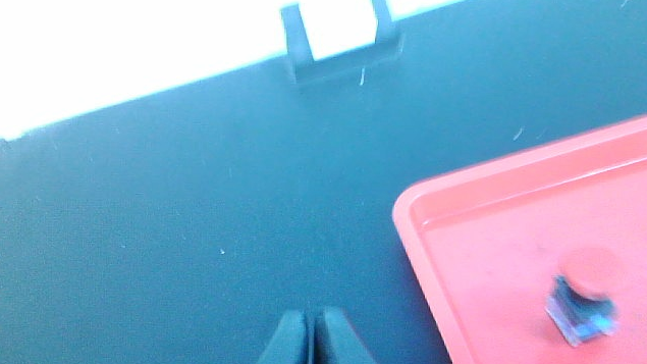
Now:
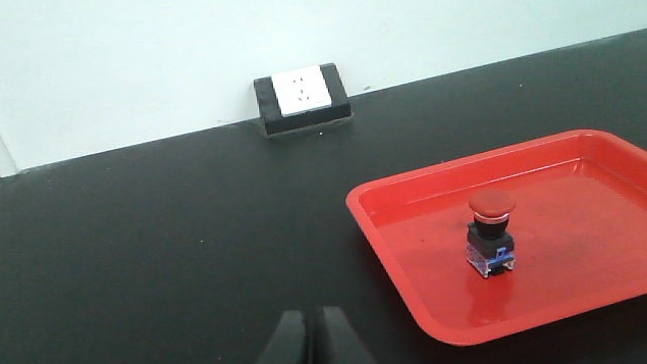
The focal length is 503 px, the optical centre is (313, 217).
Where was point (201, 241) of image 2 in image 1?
[221, 251]
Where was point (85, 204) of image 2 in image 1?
[93, 186]
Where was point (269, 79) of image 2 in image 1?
[297, 7]
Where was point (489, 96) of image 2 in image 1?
[582, 22]
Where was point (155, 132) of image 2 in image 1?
[167, 79]
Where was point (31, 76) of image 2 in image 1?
[14, 27]
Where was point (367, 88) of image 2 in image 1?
[420, 7]
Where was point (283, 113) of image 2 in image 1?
[315, 57]
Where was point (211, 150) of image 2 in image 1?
[231, 106]
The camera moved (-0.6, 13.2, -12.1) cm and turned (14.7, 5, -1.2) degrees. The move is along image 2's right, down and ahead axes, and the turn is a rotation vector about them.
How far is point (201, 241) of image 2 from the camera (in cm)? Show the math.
Same point in image 1: (221, 251)
Lens distortion: small
Corrected for the turn = (221, 251) rotated by (-14.7, -5, 1.2) degrees = (166, 386)
Disparity in y = 386 - 241 = 145 px
Pixels from centre = 386 - 217 = 169 px
Depth = (focal length * move down - pixels from centre * move ahead) / disparity = (503 * 13.2 - 169 * (-12.1)) / 145 = (6639.6 - (-2044.9)) / 145 = 8684.5 / 145 = 59.9 cm
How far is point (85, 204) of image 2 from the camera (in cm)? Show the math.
Same point in image 1: (93, 186)
Lens distortion: small
Corrected for the turn = (93, 186) rotated by (-14.7, -5, 1.2) degrees = (33, 313)
Disparity in y = 313 - 204 = 109 px
Pixels from centre = 313 - 217 = 96 px
Depth = (focal length * move down - pixels from centre * move ahead) / disparity = (503 * 13.2 - 96 * (-12.1)) / 109 = (6639.6 - (-1161.6)) / 109 = 7801.2 / 109 = 71.6 cm
